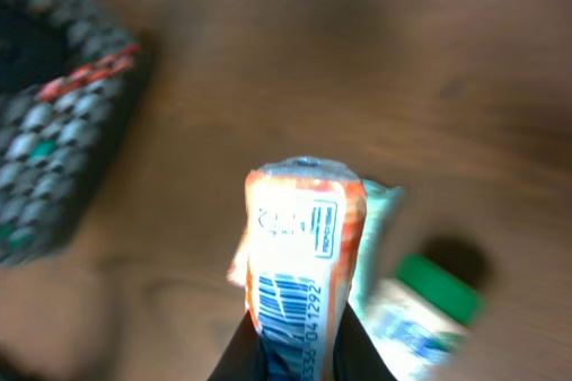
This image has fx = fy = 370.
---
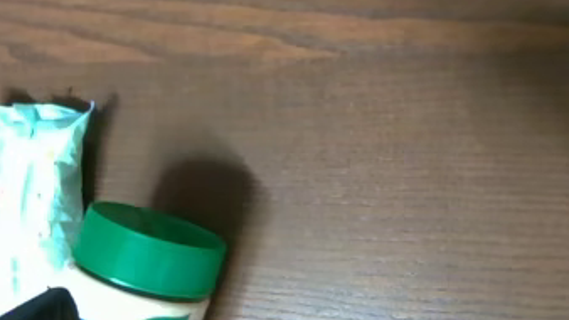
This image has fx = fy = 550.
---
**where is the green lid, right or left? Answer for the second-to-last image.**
right

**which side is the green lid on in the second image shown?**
left

